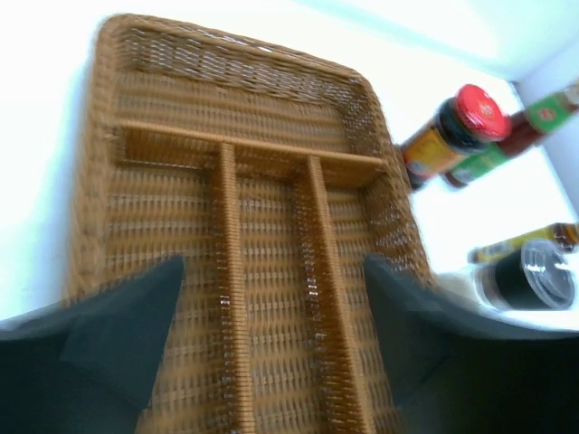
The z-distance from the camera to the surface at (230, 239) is 26.2 centimeters.
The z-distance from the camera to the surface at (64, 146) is 29.9 centimeters.
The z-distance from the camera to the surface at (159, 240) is 29.2 centimeters.
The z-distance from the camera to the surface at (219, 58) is 35.6 centimeters.
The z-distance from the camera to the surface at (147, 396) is 10.0 centimeters.
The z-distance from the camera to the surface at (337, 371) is 27.6 centimeters.
